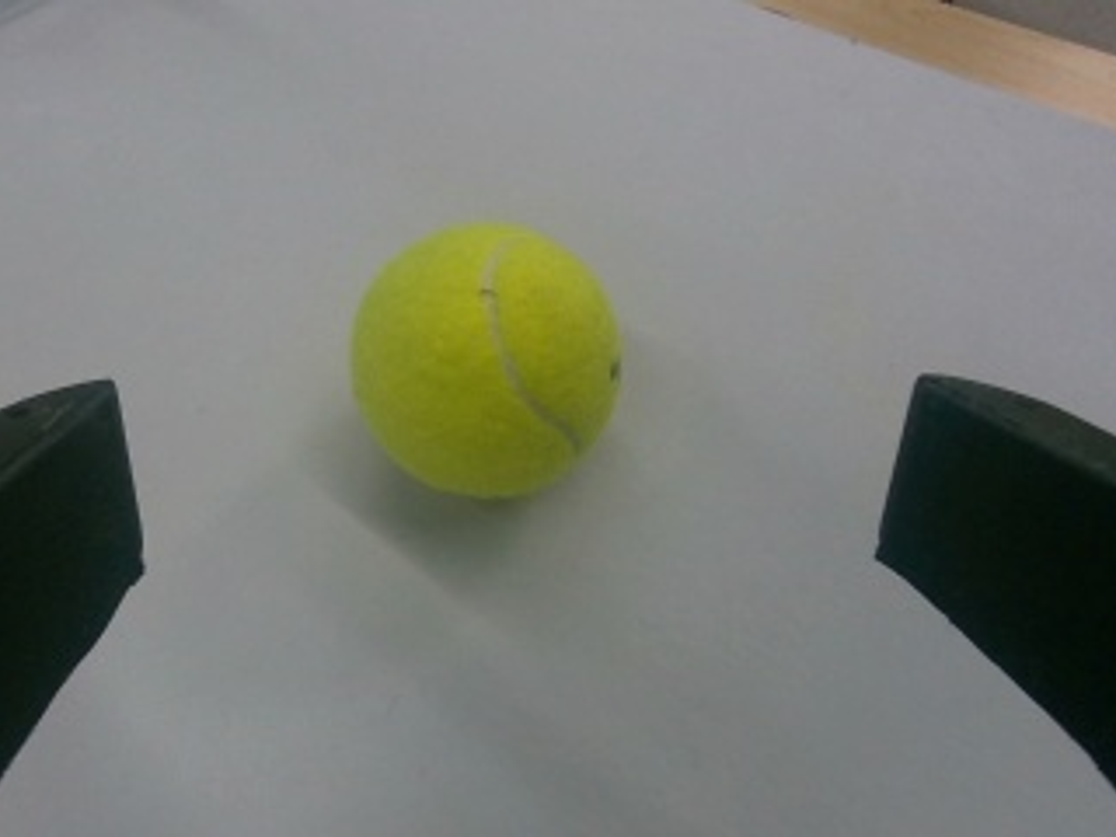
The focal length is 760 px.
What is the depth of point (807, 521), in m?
0.20
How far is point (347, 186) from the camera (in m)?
0.28
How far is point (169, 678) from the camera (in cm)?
17.8
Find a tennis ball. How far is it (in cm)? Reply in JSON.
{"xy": [486, 360], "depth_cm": 15.6}
